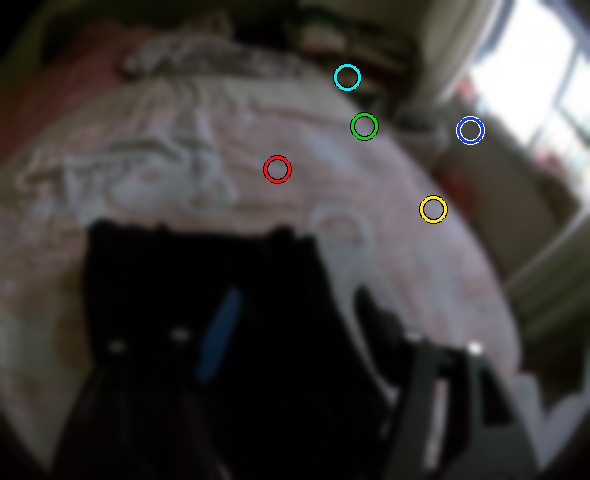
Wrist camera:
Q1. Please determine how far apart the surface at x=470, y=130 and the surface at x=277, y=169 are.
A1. 1.532 meters

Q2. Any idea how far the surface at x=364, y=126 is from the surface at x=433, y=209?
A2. 0.302 meters

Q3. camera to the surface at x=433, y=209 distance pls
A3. 0.389 meters

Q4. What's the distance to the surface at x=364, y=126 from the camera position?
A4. 0.547 meters

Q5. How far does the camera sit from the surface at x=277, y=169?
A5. 0.329 meters

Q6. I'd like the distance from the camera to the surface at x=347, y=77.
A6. 1.177 meters

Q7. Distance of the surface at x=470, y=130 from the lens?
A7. 1.056 meters

